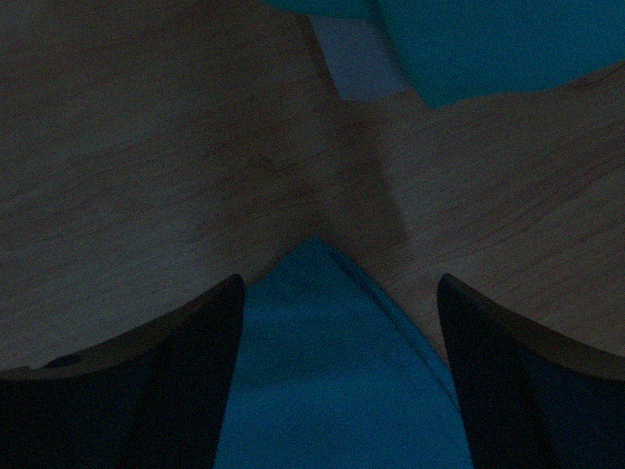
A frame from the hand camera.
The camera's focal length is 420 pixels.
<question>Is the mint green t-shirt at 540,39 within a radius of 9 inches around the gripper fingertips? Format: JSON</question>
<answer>{"estimate": true}</answer>
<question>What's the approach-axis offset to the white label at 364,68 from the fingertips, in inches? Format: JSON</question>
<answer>{"estimate_in": 1.5}</answer>
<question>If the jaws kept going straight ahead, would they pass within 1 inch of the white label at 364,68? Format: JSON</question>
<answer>{"estimate": false}</answer>
